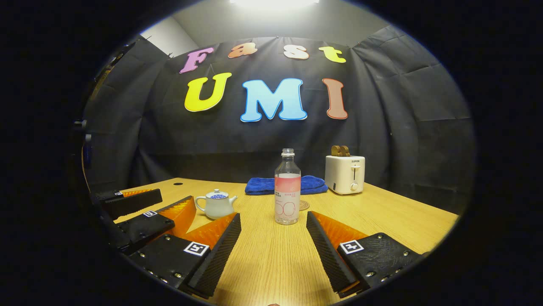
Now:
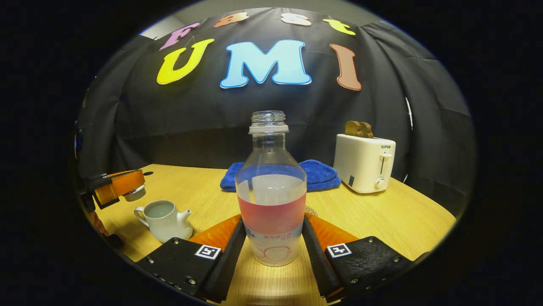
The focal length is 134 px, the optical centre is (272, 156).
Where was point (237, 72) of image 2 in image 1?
[253, 108]
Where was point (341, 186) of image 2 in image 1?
[328, 190]
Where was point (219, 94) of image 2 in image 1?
[240, 126]
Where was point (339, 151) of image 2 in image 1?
[327, 167]
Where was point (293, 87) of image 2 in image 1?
[294, 121]
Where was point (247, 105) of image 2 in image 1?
[261, 135]
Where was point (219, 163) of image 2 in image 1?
[239, 178]
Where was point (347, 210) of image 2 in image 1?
[330, 203]
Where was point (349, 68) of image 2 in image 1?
[338, 100]
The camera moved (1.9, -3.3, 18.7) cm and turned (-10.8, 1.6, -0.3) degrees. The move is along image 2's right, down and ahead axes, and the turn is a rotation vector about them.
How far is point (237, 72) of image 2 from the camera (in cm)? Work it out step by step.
Match in image 1: (253, 108)
Lens distortion: too large to triangulate
Depth by eye ~ 42.8 cm
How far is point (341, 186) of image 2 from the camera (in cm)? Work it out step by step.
Match in image 1: (328, 190)
Lens distortion: too large to triangulate
Depth by eye ~ 35.4 cm
